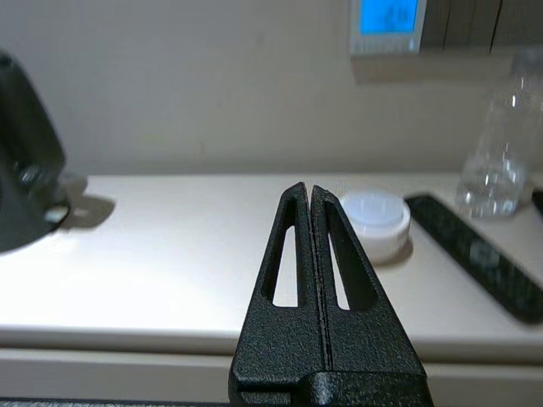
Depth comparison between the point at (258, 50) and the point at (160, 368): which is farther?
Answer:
The point at (258, 50)
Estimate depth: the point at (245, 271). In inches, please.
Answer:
16.2 in
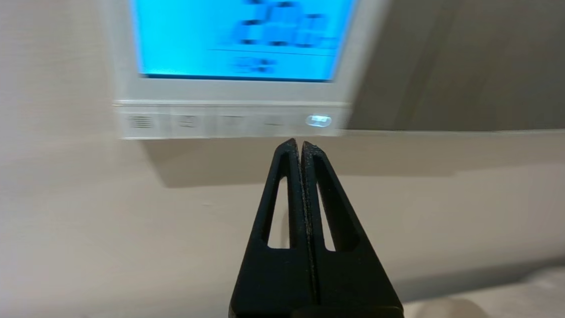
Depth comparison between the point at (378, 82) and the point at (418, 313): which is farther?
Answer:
The point at (418, 313)
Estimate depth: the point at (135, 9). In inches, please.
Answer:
3.5 in
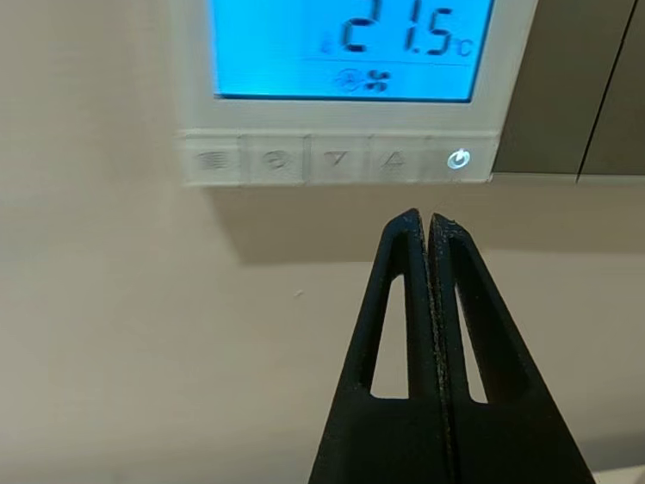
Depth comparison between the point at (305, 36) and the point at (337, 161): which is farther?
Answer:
The point at (337, 161)
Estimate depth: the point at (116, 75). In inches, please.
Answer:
5.9 in
